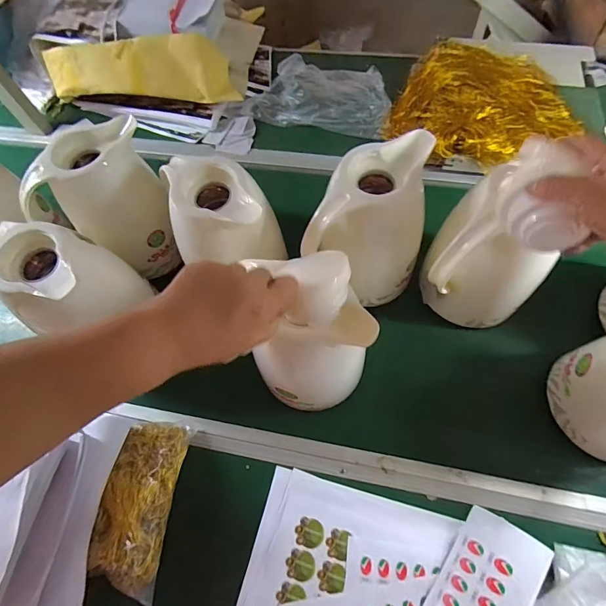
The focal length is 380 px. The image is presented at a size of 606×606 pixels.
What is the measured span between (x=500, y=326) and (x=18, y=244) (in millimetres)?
686

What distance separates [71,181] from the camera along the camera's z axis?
50.3 cm

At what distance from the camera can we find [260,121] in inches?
32.63

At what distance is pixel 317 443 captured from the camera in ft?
1.816

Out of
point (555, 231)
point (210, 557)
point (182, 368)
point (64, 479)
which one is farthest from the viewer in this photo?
point (210, 557)

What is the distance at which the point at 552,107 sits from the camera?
0.707 meters

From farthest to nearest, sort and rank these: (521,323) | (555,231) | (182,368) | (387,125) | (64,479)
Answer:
1. (387,125)
2. (521,323)
3. (64,479)
4. (555,231)
5. (182,368)

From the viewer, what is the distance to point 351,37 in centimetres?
215.8

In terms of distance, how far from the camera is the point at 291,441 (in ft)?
1.837

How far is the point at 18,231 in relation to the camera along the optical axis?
47.3cm

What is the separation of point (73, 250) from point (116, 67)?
0.497m

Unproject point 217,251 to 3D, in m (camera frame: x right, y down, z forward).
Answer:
(-0.112, -0.067, 0.498)

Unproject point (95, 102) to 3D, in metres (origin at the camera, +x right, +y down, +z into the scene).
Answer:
(-0.456, -0.441, 0.837)

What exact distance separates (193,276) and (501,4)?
1173 mm

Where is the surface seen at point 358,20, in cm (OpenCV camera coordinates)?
(30.6, -156.2, 210.2)

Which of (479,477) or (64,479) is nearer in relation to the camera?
(64,479)

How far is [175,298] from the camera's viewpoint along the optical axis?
28.0cm

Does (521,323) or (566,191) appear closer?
(566,191)

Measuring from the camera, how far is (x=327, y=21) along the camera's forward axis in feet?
6.769

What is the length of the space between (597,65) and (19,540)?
1.297 metres

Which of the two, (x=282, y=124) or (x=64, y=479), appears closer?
(x=64, y=479)

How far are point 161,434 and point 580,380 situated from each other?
56.5 cm

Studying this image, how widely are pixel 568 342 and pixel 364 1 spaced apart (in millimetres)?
2263
